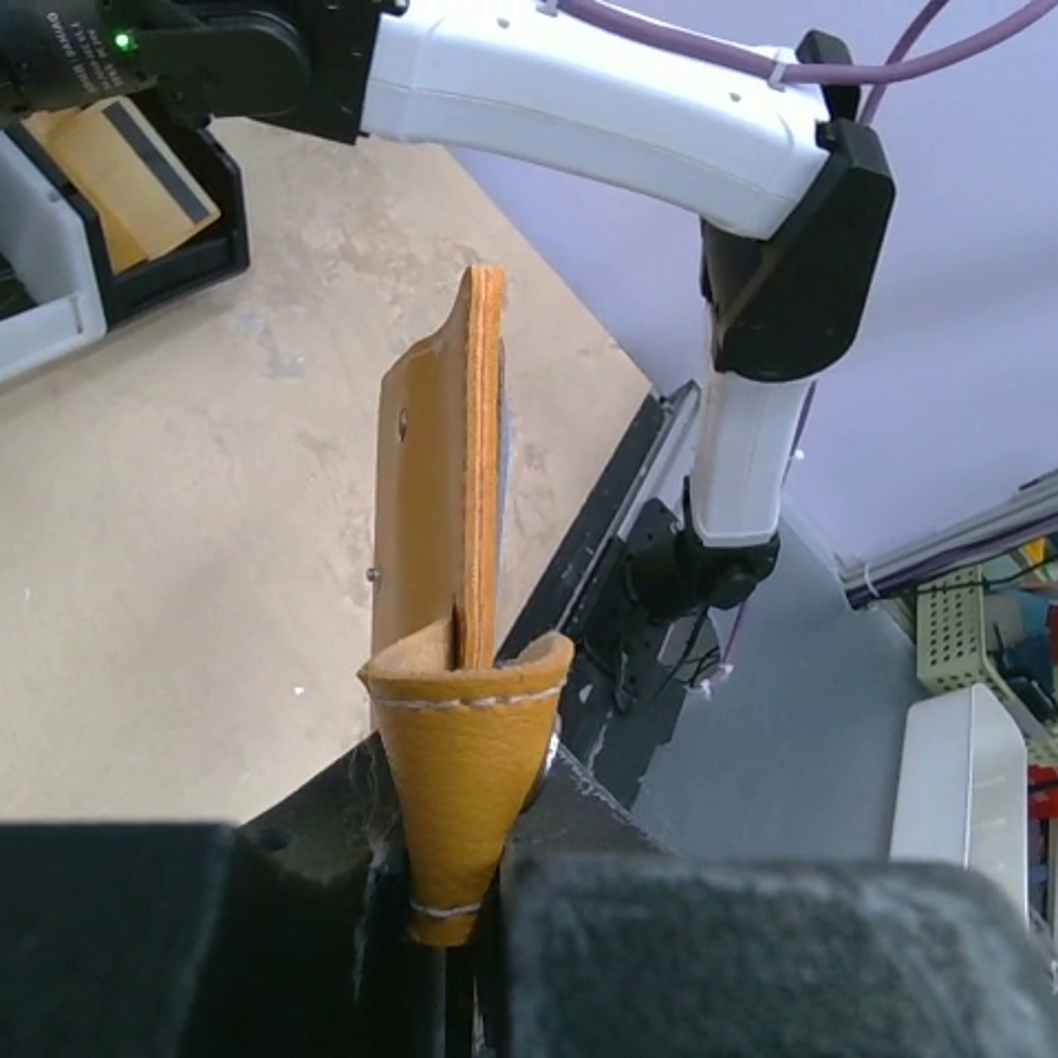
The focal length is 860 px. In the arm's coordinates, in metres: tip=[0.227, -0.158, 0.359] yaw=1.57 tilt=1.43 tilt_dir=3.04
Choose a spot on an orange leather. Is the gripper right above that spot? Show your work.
Orange leather: at (461, 721)
Spot straight below the gripper: (33, 923)
Offset right in the image ≈ -0.036 m, ignoring height (the point only appears right of the landing spot because of the viewpoint)
Offset up in the image ≈ -0.030 m, ignoring height (the point only appears above the landing spot because of the viewpoint)
Image right, in the arm's axes = (cos(yaw), sin(yaw)) = (cos(1.57), sin(1.57)) = (0.001, 1.000)
Image up, in the arm's axes = (-sin(yaw), cos(yaw)) = (-1.000, 0.001)
Move = offset right * image right + offset up * image up = -0.036 * (0.001, 1.000) + (-0.030) * (-1.000, 0.001) = (0.030, -0.036) m
New position = tip + move = (0.227, -0.158) + (0.030, -0.036) = (0.257, -0.194) m
Length of the move = sqrt(0.030^2 + (-0.036)^2) = 0.047 m
Lined up (within 0.02 m)? 0.047 >= 0.02, so no
